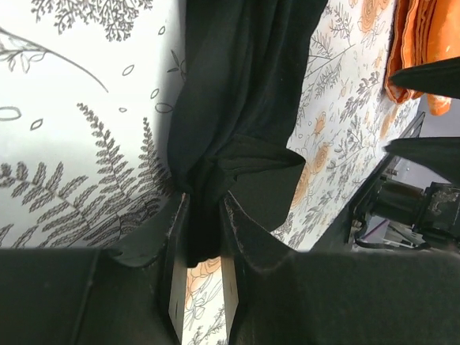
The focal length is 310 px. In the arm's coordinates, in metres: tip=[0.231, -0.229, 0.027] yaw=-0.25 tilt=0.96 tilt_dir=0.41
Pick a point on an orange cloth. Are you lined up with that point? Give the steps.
Orange cloth: at (429, 24)
Where the gripper would land if lowered straight down: (203, 195)
Error right in the picture ≈ 0.331 m
Error up in the picture ≈ 0.092 m
Picture right, in the arm's axes = (cos(yaw), sin(yaw)) = (cos(-0.25), sin(-0.25)) = (0.969, -0.247)
Picture up, in the arm's axes = (-sin(yaw), cos(yaw)) = (0.247, 0.969)
Move = error right · picture right + error up · picture up = 0.331 · (0.969, -0.247) + 0.092 · (0.247, 0.969) = (0.343, 0.007) m
Target = tip + move = (0.231, -0.229) + (0.343, 0.007) = (0.574, -0.222) m
Distance to move = √(0.343² + 0.007²) = 0.343 m
Lined up (within 0.02 m)? 0.343 ≥ 0.02, so no
